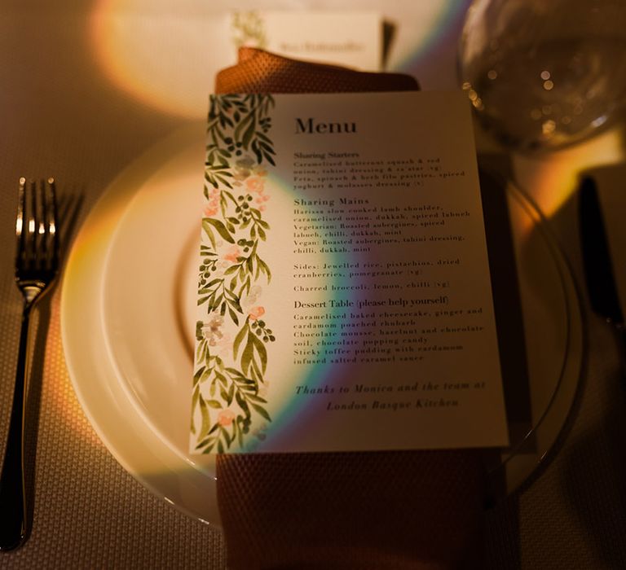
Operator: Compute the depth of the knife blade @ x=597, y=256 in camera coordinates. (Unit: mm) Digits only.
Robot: 414
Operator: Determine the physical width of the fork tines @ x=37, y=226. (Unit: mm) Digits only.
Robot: 24
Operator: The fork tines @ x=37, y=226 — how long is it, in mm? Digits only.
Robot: 52
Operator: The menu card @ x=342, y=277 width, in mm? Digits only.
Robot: 142
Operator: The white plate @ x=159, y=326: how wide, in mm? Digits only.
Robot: 279
